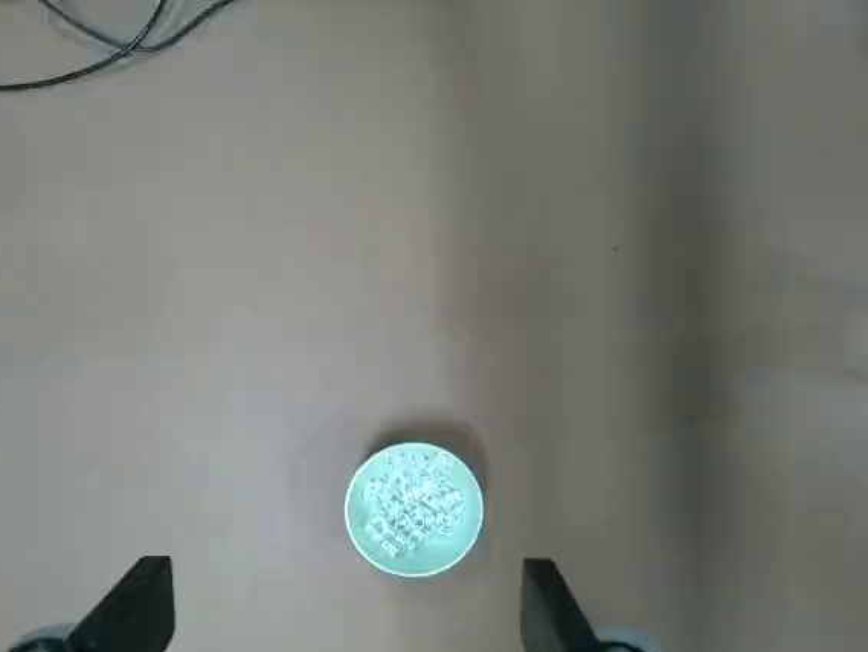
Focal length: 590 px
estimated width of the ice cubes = 10 cm.
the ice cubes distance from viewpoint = 61 cm.
